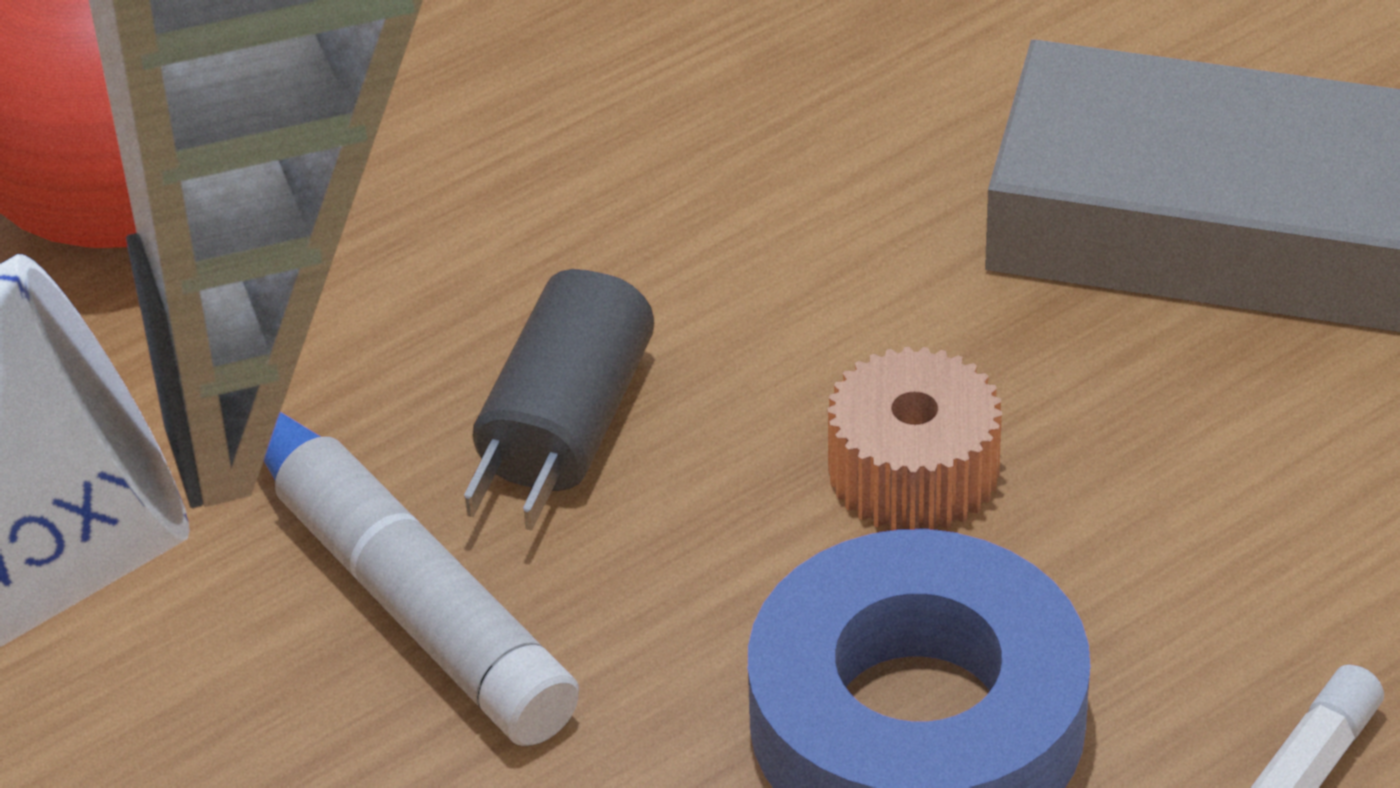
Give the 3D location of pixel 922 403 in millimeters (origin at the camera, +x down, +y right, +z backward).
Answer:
(2, 46, -731)

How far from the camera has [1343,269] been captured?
75.2cm

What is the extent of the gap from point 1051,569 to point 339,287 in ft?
0.570

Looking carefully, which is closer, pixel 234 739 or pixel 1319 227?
pixel 234 739

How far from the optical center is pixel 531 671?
682 mm

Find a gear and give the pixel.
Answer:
[914,439]

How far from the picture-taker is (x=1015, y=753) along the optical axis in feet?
2.171

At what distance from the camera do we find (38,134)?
0.747m

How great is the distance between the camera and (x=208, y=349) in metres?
0.344

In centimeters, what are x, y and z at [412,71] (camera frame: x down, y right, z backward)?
(-7.6, -6.7, -83.3)

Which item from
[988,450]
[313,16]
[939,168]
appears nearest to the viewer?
[313,16]

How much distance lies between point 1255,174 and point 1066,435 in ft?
0.234

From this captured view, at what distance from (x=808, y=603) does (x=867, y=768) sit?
0.138 ft

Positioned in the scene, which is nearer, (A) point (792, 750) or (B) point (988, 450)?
(A) point (792, 750)

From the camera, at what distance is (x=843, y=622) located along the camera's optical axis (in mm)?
685

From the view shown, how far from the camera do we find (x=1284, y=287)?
0.760 meters

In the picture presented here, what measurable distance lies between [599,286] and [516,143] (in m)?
0.077

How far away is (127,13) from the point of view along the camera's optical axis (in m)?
0.317
